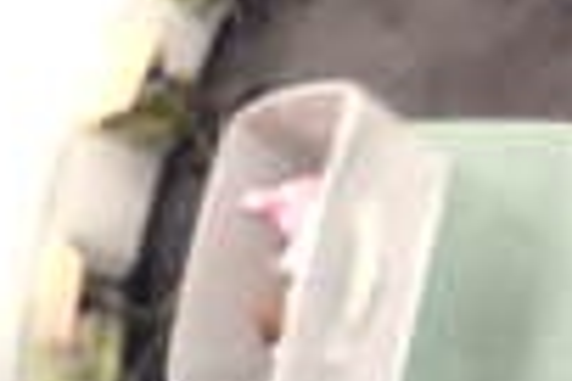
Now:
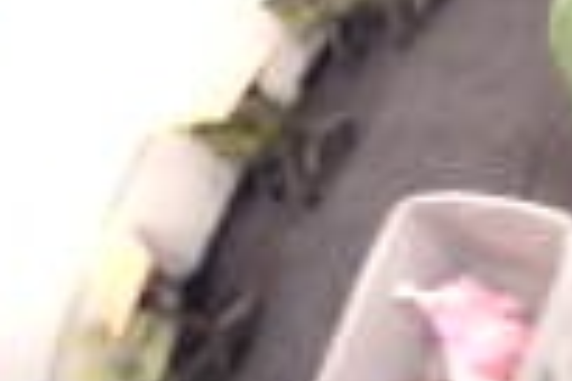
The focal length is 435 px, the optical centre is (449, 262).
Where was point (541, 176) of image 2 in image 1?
[439, 98]
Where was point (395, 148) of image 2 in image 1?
hidden
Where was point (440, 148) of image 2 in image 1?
hidden
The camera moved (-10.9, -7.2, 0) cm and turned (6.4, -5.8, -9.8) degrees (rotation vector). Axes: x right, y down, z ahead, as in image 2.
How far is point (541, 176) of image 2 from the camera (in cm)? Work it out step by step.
In image 1: (439, 98)
Lens distortion: too large to triangulate
Depth ≈ 156.9 cm
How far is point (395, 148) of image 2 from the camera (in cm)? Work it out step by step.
In image 1: hidden, so can't triangulate
Depth ≈ 209.4 cm
